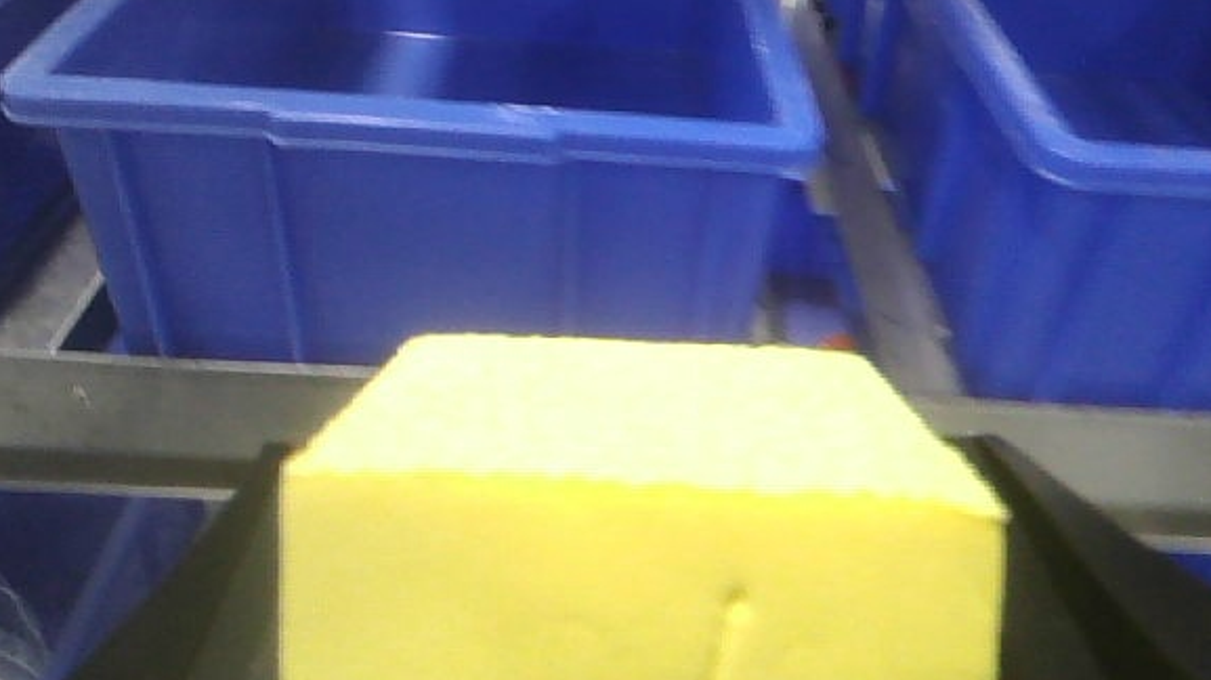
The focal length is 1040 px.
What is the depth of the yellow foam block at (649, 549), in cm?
7.8
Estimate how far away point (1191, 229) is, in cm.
48.1
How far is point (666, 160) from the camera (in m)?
0.46
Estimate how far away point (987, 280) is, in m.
0.54
